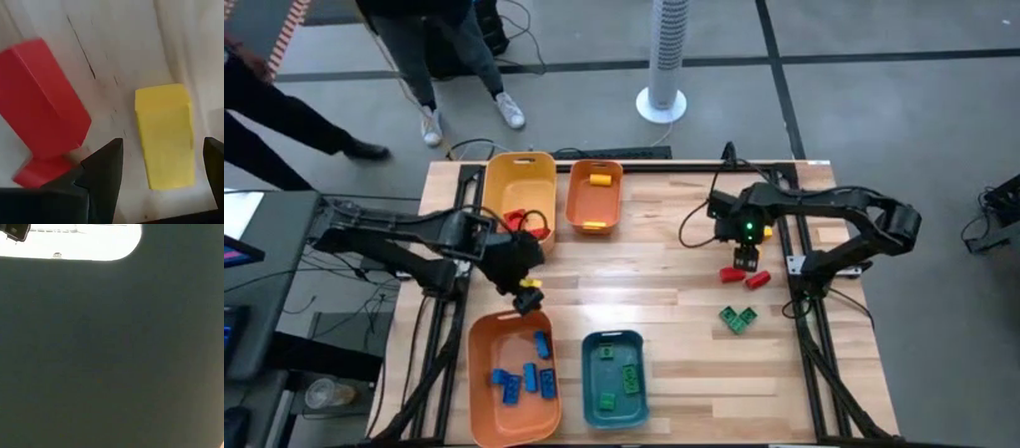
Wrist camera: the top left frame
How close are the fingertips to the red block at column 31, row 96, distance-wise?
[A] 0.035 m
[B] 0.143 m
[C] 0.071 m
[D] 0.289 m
[C] 0.071 m
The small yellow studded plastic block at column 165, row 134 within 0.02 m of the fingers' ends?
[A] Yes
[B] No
[A] Yes
